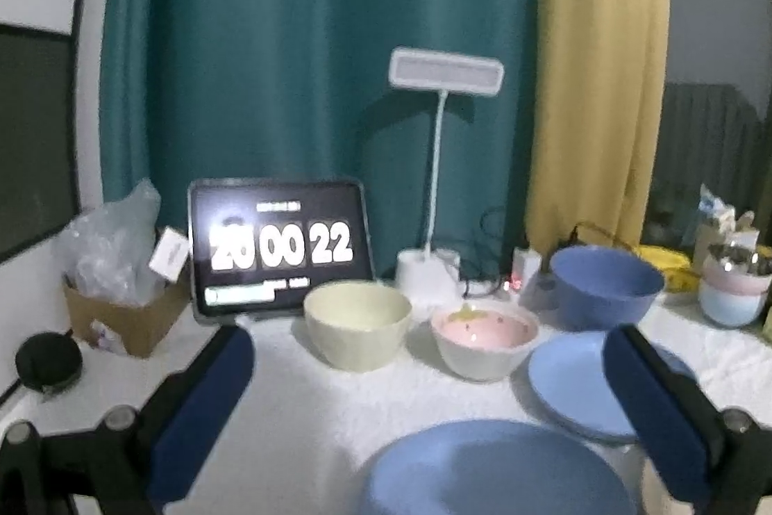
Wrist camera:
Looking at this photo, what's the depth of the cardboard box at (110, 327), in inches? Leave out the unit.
14.3
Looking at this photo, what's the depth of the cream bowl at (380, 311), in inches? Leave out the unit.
19.7
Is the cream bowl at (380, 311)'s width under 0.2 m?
Yes.
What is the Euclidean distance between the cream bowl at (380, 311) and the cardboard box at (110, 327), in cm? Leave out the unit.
32.3
